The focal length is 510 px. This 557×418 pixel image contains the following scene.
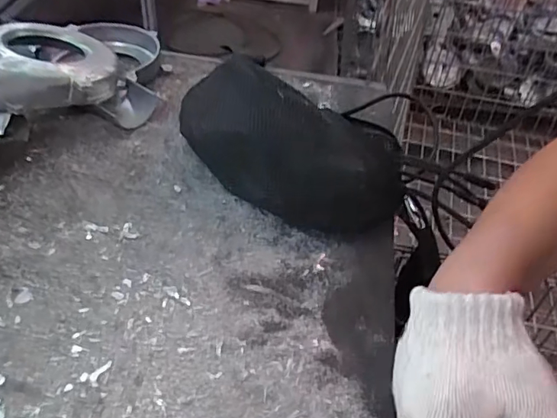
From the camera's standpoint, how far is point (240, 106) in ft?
1.686

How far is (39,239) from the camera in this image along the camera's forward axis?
0.457 meters

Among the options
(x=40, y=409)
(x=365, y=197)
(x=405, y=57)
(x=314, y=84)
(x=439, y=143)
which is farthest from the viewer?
(x=439, y=143)

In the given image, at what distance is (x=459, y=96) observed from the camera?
1.676 metres

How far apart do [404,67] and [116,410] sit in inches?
38.92

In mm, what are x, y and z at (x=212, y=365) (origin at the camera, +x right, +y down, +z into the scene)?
(-49, 117, 382)

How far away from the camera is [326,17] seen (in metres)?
2.212

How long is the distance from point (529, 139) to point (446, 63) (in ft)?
1.149

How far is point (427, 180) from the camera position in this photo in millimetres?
517

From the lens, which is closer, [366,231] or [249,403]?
[249,403]

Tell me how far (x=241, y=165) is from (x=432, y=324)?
255 mm

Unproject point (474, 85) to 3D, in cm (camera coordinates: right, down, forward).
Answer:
(63.8, -40.2, 166.7)

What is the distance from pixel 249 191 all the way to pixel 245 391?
19.4cm

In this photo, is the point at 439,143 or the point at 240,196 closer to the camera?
the point at 240,196

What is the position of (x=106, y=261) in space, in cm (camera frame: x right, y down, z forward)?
(-15.0, 4.5, 44.6)

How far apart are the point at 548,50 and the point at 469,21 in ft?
0.881

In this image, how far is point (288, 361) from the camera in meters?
0.390

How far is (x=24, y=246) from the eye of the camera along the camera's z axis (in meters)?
0.449

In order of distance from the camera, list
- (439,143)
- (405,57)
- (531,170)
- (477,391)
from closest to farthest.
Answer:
(477,391) → (531,170) → (405,57) → (439,143)

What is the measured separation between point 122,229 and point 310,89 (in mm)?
327

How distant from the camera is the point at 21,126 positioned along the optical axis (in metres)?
0.537

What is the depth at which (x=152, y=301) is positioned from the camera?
0.419 metres

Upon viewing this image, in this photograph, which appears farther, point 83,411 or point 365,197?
point 365,197
